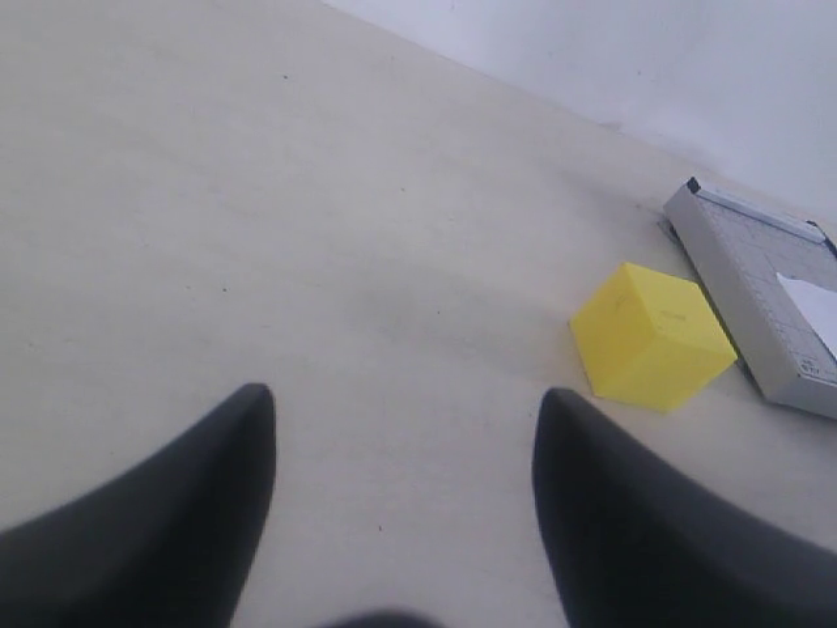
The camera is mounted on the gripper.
Compared with the jaws, is the yellow cube on the left or the right?
right
What forward advance puts the fingertips level with the yellow cube (inches)? No need to be exact. Say it as you would aloud.
eight inches
